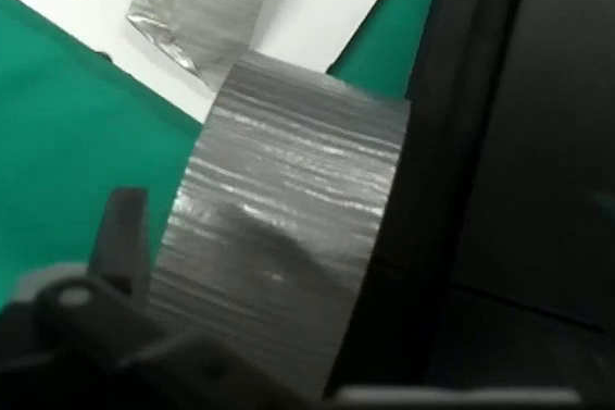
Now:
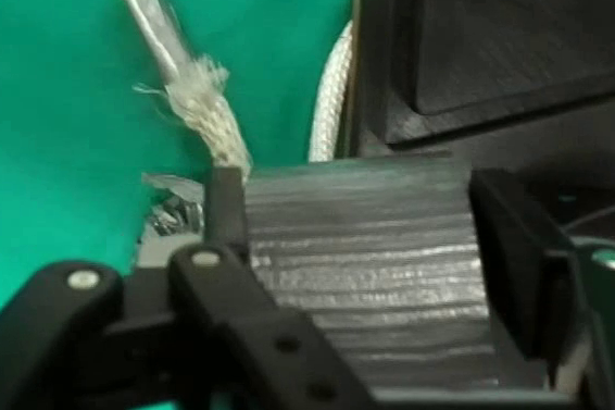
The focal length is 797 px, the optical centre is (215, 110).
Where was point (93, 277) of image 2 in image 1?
on the gripper
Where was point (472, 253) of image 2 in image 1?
moved
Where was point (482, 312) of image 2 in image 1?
moved
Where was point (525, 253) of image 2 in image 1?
on the gripper
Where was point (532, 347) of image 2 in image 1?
on the gripper
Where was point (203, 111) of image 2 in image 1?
out of view
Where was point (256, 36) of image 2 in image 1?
out of view
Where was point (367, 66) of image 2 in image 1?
out of view
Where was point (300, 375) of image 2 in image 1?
on the gripper
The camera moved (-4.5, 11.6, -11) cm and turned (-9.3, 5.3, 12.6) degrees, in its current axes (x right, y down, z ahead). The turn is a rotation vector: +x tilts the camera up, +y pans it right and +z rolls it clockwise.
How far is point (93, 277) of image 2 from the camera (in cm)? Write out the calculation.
Match in image 1: it moves with the camera, so can't triangulate
Depth ≈ 11.5 cm
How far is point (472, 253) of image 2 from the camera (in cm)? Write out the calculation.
Match in image 1: it moved, so can't triangulate
Depth ≈ 14.7 cm
